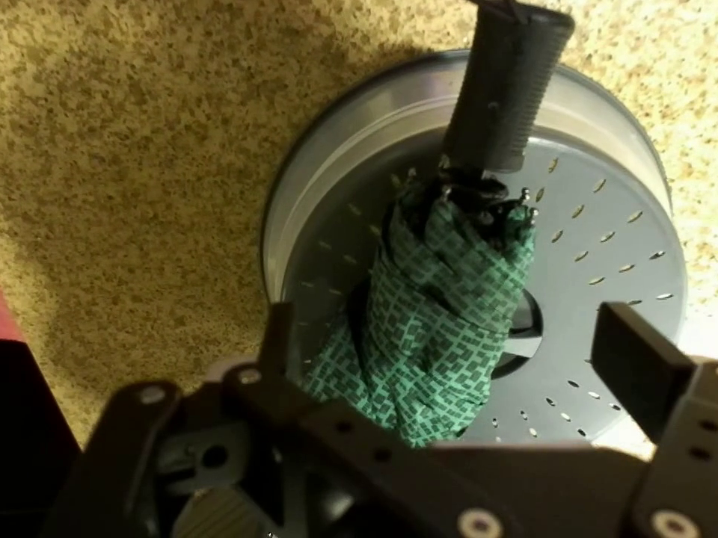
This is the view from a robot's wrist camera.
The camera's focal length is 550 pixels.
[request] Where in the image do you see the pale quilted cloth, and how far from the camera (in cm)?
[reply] The camera can't see the pale quilted cloth from here.
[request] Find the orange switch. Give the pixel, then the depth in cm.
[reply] The camera can't see the orange switch from here.
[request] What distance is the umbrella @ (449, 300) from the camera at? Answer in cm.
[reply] 21.9 cm.
